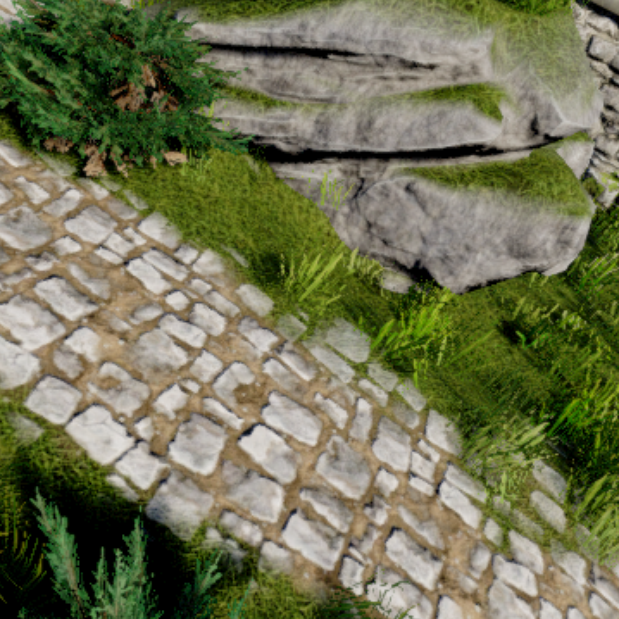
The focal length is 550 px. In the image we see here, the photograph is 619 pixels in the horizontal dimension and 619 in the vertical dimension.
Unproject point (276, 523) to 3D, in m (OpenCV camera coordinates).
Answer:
(-0.20, 1.25, 3.18)

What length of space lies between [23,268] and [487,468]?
357cm

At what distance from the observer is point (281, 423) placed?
12.1ft

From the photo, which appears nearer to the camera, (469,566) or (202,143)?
(469,566)

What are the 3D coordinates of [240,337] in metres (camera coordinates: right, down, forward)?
(-0.53, 0.21, 4.05)

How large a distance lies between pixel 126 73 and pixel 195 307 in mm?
2075

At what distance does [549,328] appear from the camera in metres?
6.43

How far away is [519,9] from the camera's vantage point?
5.85m

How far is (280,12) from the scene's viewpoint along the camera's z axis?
4916 millimetres

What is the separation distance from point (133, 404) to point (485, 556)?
254 centimetres

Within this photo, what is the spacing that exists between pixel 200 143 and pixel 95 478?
10.3ft

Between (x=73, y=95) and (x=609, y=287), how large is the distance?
736 cm

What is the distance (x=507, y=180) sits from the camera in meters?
5.49

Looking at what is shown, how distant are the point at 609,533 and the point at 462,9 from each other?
4480 mm

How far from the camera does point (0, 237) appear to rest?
3583 mm

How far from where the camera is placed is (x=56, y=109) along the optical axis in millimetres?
4118

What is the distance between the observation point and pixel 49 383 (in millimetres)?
3048

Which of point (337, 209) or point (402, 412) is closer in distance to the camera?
point (402, 412)

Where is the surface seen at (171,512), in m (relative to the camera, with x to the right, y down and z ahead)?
(-0.76, 1.11, 2.91)

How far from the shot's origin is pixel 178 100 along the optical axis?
491 cm

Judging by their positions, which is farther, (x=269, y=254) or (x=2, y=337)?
(x=269, y=254)

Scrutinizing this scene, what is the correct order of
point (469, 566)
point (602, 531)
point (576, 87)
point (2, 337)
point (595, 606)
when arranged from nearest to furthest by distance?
1. point (2, 337)
2. point (469, 566)
3. point (595, 606)
4. point (602, 531)
5. point (576, 87)

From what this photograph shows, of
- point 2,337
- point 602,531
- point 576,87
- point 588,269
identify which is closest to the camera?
point 2,337
